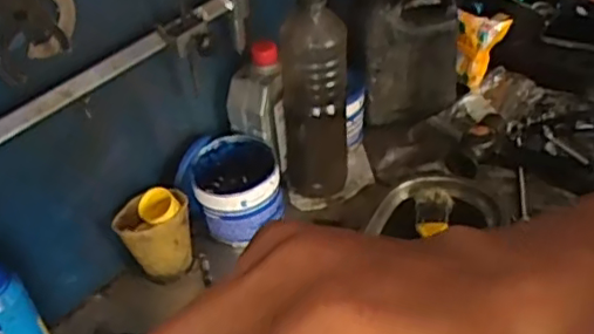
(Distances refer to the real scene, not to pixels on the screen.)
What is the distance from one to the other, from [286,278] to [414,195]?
675 millimetres

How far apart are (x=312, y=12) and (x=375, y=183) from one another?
0.253m

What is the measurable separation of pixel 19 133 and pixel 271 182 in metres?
0.278

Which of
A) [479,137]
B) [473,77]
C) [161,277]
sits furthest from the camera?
[473,77]

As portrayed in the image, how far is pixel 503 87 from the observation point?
0.976 m

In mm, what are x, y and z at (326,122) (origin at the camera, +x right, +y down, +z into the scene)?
(35, -53, 815)

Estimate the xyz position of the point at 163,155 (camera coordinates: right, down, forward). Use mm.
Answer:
(-159, -14, 824)

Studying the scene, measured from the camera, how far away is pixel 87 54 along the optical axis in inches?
26.26

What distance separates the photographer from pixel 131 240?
751 mm

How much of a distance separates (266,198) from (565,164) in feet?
1.194

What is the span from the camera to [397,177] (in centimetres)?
89.2

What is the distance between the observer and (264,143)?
83.9 centimetres

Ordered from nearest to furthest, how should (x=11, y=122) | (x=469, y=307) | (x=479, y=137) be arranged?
(x=469, y=307) → (x=11, y=122) → (x=479, y=137)

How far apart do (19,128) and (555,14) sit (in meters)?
0.800

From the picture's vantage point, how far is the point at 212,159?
839 millimetres

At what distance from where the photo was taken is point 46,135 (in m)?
0.655

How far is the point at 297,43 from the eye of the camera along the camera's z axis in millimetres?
770

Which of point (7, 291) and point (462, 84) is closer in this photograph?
point (7, 291)

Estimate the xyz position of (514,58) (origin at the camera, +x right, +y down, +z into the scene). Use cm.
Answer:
(31.5, -15.7, 99.2)

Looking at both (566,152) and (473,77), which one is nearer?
(566,152)

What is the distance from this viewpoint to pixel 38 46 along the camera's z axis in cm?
62.8

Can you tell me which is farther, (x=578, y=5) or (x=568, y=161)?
(x=578, y=5)

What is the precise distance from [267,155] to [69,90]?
0.907ft
